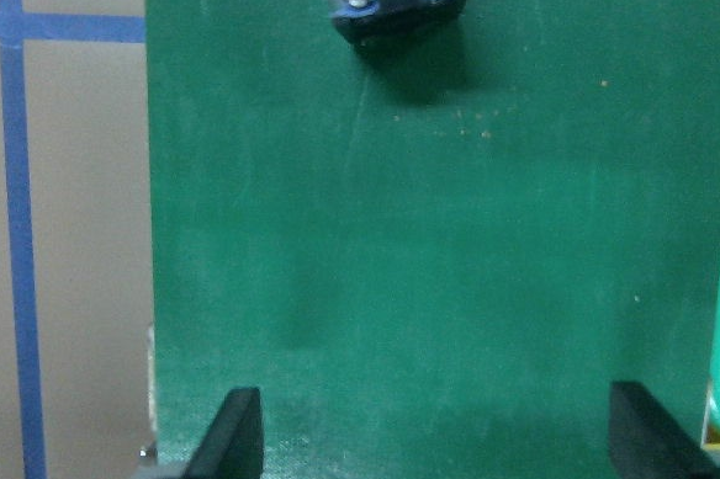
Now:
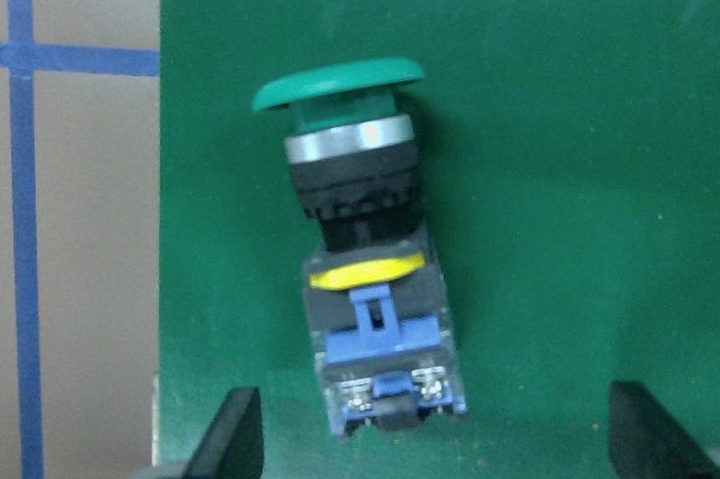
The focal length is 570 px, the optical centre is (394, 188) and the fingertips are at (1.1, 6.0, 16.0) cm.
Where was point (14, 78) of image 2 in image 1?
[4, 48]
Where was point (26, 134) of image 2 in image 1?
[18, 105]
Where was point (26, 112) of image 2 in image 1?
[17, 82]
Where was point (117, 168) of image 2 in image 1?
[109, 138]
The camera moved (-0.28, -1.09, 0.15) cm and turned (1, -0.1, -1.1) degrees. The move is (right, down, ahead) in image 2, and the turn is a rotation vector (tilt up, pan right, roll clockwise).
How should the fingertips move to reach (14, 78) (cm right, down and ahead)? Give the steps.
Same point in image 1: (4, 48)
Lens distortion: small
With the camera's turn undone = (4, 48) rotated by (-1, 0.1, 1.1) degrees = (10, 51)
Disparity in y = 51 - 78 = -27 px
Pixels from centre = 51 - 188 = -137 px
Depth = (focal length * move down - pixels from centre * move ahead) / disparity = (570 * (-1.09) - (-137) * 0.15) / (-27) = (-621.3 - (-20.55)) / (-27) = -600.75 / (-27) = 22.2 cm
Right of the camera = (x - centre x) * depth / focal length = (14 - 394) * 22.2 / 570 = -14.8 cm
Down from the camera = (y - centre y) * depth / focal length = (78 - 188) * 22.2 / 570 = -4.3 cm
Offset = (right, down, depth) - fingertips = (-14.8, -4.3, 22.2) - (1.1, 6.0, 16.0) = (-15.9, -10.3, 6.2) cm
Between the fingers? no
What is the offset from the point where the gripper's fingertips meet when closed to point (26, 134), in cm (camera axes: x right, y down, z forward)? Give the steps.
Same point in image 1: (18, 105)
Lens distortion: small
With the camera's turn undone = (18, 105) rotated by (-1, 0.1, 1.1) degrees = (22, 108)
Disparity in y = 108 - 134 = -26 px
Pixels from centre = 108 - 188 = -80 px
Depth = (focal length * move down - pixels from centre * move ahead) / disparity = (570 * (-1.09) - (-80) * 0.15) / (-26) = (-621.3 - (-12)) / (-26) = -609.3 / (-26) = 23.4 cm
Right of the camera = (x - centre x) * depth / focal length = (26 - 394) * 23.4 / 570 = -15.1 cm
Down from the camera = (y - centre y) * depth / focal length = (134 - 188) * 23.4 / 570 = -2.2 cm
Offset = (right, down, depth) - fingertips = (-15.1, -2.2, 23.4) - (1.1, 6.0, 16.0) = (-16.2, -8.2, 7.4) cm
Between the fingers? no
